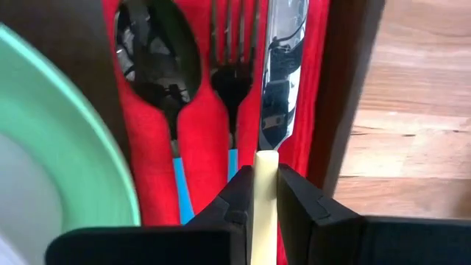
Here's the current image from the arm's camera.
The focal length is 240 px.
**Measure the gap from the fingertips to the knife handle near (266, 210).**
17 mm

